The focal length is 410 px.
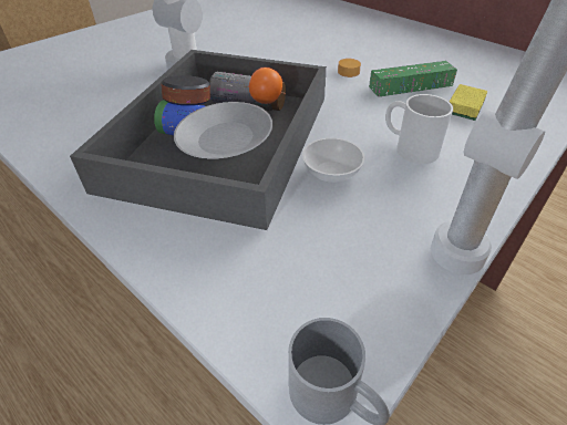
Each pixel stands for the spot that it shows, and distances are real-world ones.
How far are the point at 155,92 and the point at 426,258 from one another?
562 millimetres

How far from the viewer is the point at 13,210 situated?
1.94m

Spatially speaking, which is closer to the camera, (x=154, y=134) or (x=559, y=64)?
(x=559, y=64)

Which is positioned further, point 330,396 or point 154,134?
point 154,134

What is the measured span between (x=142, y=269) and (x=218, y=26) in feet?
2.90

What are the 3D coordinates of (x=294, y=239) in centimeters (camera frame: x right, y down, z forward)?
(1.6, 3.8, 58.7)

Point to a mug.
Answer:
[330, 366]

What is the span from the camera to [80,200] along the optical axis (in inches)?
25.70

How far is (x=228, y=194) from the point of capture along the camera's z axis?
570mm

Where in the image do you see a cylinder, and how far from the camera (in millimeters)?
(349, 68), 929 millimeters

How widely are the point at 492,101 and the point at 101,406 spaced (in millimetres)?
1390

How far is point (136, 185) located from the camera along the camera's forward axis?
0.61 metres

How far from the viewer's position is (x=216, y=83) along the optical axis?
2.658ft

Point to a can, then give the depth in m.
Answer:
[185, 90], 0.709 m

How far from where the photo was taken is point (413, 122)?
2.172 feet

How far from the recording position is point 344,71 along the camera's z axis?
0.94 m

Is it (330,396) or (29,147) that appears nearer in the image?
(330,396)

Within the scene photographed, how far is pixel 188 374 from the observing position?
54.14 inches

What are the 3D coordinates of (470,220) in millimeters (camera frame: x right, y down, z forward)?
(228, 10, 488)

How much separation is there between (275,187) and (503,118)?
312 mm
